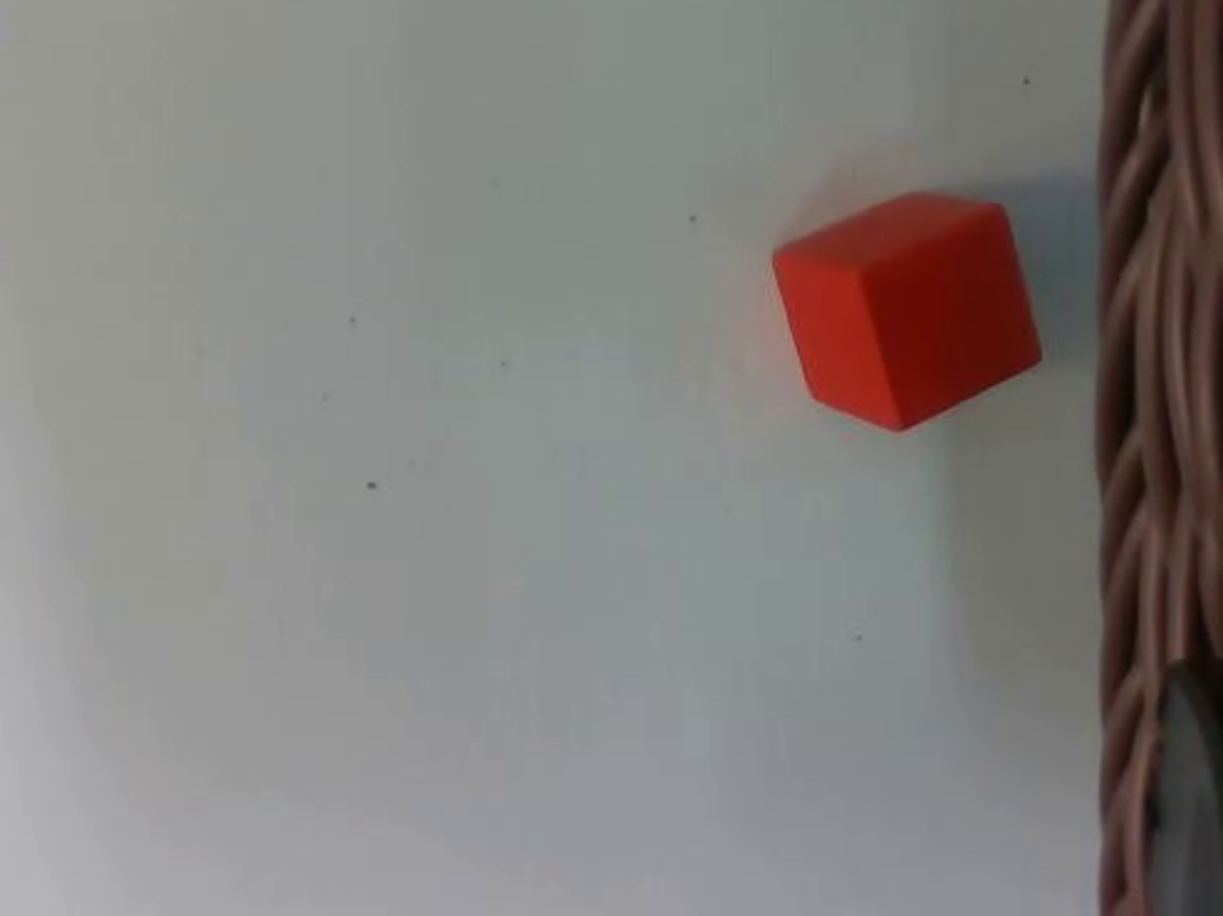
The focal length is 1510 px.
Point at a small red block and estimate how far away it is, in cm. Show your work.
Location: (907, 303)
Endpoints: (798, 343), (1023, 277)
Apparent size = sqrt((1023 - 798)^2 + (343 - 277)^2) = 234 px
Physical size: about 3.9 cm
Depth = focal length * physical size / apparent size = 1510 * 3.9 / 234 = 25.2 cm
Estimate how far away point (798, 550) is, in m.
0.268
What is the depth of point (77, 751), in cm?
22.0
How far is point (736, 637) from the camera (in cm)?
26.5
